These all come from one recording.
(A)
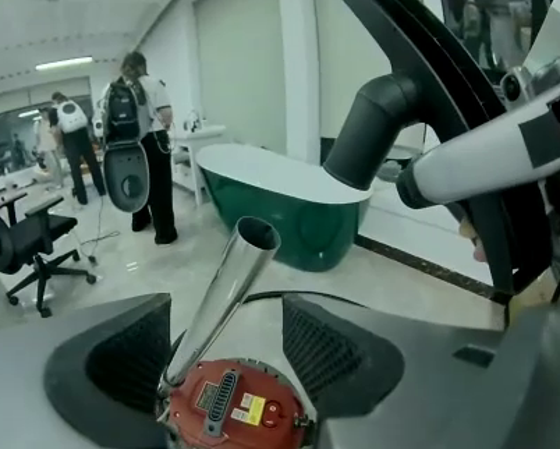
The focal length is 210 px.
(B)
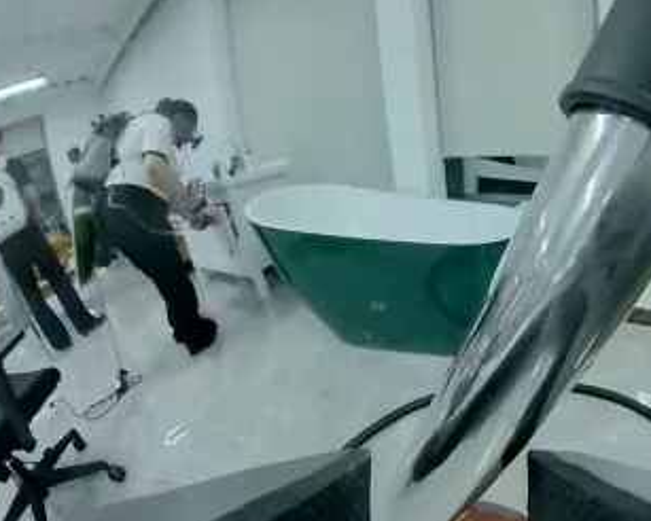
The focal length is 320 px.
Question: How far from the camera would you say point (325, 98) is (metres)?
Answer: 2.01

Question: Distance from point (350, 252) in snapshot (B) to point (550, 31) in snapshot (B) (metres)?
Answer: 1.30

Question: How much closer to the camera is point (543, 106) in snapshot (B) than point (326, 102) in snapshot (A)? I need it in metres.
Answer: 0.33

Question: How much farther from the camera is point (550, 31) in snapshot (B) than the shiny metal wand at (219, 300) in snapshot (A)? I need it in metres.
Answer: 0.86

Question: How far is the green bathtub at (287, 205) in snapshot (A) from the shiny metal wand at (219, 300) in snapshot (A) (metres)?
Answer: 0.98

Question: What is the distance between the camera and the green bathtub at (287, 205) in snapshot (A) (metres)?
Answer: 1.12

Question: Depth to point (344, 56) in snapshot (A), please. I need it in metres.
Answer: 1.24

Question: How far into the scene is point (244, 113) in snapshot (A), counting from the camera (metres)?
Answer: 2.02

